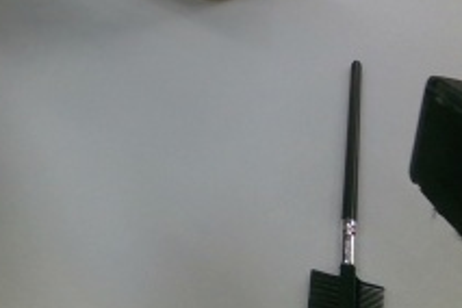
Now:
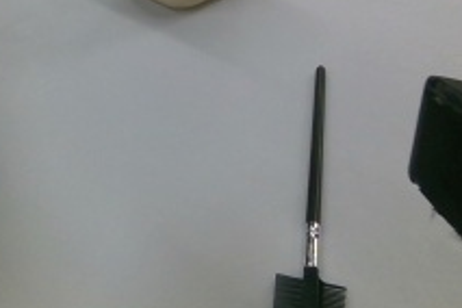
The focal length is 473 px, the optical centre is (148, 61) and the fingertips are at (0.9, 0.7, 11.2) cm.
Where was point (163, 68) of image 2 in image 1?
[193, 57]
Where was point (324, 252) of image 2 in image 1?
[360, 251]
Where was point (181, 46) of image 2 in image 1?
[209, 37]
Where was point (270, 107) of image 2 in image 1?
[302, 101]
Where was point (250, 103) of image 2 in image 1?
[282, 96]
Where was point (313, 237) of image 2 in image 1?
[350, 234]
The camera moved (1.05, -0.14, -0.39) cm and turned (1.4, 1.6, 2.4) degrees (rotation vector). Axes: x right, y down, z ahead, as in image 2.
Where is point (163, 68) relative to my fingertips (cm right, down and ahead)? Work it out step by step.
Same point in image 1: (193, 57)
Lens distortion: small
With the camera's turn undone = (193, 57) rotated by (-1.4, -1.6, -2.4) degrees = (180, 67)
Disparity in x = 180 - 163 = 17 px
Pixels from centre = 180 - 148 = 32 px
Depth = (focal length × move right - pixels from centre × move ahead) / disparity = (473 × 1.05 - 32 × (-0.39)) / 17 = (496.65 - (-12.48)) / 17 = 509.13 / 17 = 29.9 cm
Right of the camera = (x - centre x) × depth / focal length = (163 - 148) × 29.9 / 473 = 0.9 cm
Down from the camera = (y - centre y) × depth / focal length = (68 - 61) × 29.9 / 473 = 0.4 cm
From the fingertips = (right, down, depth) - fingertips = (0.9, 0.4, 29.9) - (0.9, 0.7, 11.2) = (0.0, -0.3, 18.7) cm
Between the fingers? no
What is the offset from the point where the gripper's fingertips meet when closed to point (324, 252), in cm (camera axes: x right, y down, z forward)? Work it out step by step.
Same point in image 1: (360, 251)
Lens distortion: small
With the camera's turn undone = (360, 251) rotated by (-1.4, -1.6, -2.4) degrees = (354, 253)
Disparity in x = 354 - 324 = 30 px
Pixels from centre = 354 - 148 = 206 px
Depth = (focal length × move right - pixels from centre × move ahead) / disparity = (473 × 1.05 - 206 × (-0.39)) / 30 = (496.65 - (-80.34)) / 30 = 576.99 / 30 = 19.2 cm
Right of the camera = (x - centre x) × depth / focal length = (324 - 148) × 19.2 / 473 = 7.1 cm
Down from the camera = (y - centre y) × depth / focal length = (252 - 61) × 19.2 / 473 = 7.8 cm
From the fingertips = (right, down, depth) - fingertips = (7.1, 7.8, 19.2) - (0.9, 0.7, 11.2) = (6.2, 7.1, 8.0) cm
Between the fingers? no
